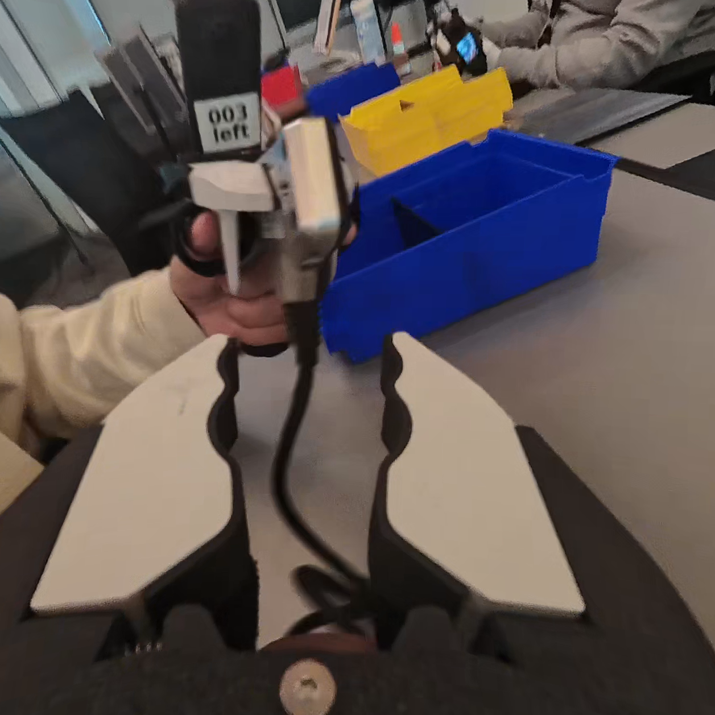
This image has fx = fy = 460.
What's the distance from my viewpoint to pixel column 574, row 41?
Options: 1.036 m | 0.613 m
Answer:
1.036 m
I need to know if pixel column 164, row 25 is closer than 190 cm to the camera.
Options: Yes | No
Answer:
No
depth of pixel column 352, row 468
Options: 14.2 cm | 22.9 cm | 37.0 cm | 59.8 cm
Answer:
37.0 cm
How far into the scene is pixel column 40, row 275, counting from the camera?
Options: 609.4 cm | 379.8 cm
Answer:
379.8 cm
